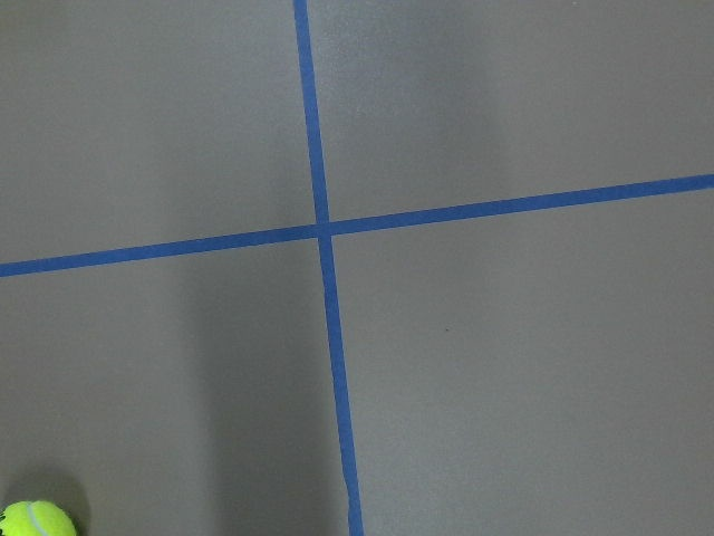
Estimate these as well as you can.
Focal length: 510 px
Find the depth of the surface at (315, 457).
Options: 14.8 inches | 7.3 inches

14.8 inches

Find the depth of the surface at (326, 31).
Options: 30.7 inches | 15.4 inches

15.4 inches

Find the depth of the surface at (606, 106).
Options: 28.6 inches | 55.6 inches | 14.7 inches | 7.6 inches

14.7 inches

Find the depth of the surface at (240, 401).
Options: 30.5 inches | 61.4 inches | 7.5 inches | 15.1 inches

15.1 inches

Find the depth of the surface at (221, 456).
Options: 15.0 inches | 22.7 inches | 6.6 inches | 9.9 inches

15.0 inches

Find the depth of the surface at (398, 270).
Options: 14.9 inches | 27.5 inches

14.9 inches

